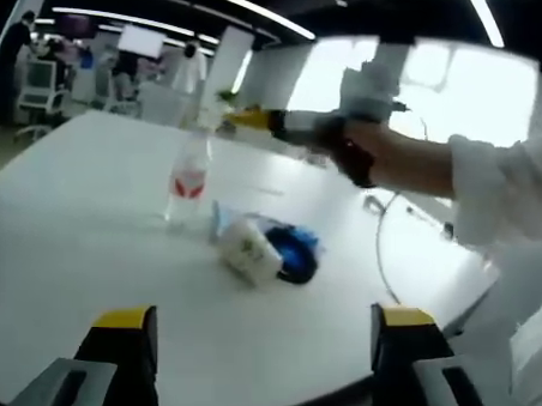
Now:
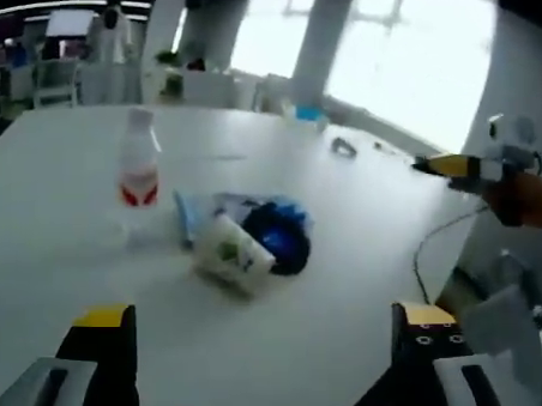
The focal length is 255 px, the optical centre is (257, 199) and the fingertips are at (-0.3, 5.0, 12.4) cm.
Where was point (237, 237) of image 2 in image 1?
[255, 237]
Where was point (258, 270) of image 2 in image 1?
[266, 264]
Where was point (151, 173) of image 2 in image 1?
[201, 173]
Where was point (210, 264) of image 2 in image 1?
[231, 255]
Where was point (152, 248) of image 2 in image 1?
[187, 237]
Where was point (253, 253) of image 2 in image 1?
[265, 250]
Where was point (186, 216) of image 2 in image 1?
[220, 219]
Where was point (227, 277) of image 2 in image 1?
[241, 266]
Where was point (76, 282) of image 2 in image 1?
[117, 243]
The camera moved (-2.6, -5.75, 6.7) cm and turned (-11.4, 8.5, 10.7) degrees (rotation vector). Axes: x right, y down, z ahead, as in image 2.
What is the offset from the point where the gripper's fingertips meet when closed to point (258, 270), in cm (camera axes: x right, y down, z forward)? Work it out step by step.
Same point in image 1: (266, 264)
Lens distortion: small
With the camera's turn undone = (266, 264) rotated by (11.4, -8.5, -10.7) degrees = (235, 213)
Shift in y = 213 - 270 = -57 px
Pixels from centre = 213 - 199 = 14 px
Depth = (focal length × move down - pixels from centre × move ahead) / shift = (255 × (-5.75) - 14 × 6.7) / (-57) = (-1466.25 - 93.8) / (-57) = -1560.05 / (-57) = 27.4 cm
Right of the camera = (x - centre x) × depth / focal length = (258 - 257) × 27.4 / 255 = 0.1 cm
Down from the camera = (y - centre y) × depth / focal length = (270 - 199) × 27.4 / 255 = 7.6 cm
From the fingertips = (right, down, depth) - fingertips = (0.1, 7.6, 27.4) - (-0.3, 5.0, 12.4) = (0.4, 2.6, 15.0) cm
Between the fingers? no
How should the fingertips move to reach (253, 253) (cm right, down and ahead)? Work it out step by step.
Same point in image 1: (265, 250)
Lens distortion: small
With the camera's turn undone = (265, 250) rotated by (11.4, -8.5, -10.7) degrees = (232, 200)
Shift in y = 200 - 253 = -53 px
Pixels from centre = 200 - 199 = 1 px
Depth = (focal length × move down - pixels from centre × move ahead) / shift = (255 × (-5.75) - 1 × 6.7) / (-53) = (-1466.25 - 6.7) / (-53) = -1472.95 / (-53) = 27.8 cm
Right of the camera = (x - centre x) × depth / focal length = (253 - 257) × 27.8 / 255 = -0.4 cm
Down from the camera = (y - centre y) × depth / focal length = (253 - 199) × 27.8 / 255 = 5.9 cm
From the fingertips = (right, down, depth) - fingertips = (-0.4, 5.9, 27.8) - (-0.3, 5.0, 12.4) = (-0.1, 0.9, 15.4) cm
Between the fingers? no
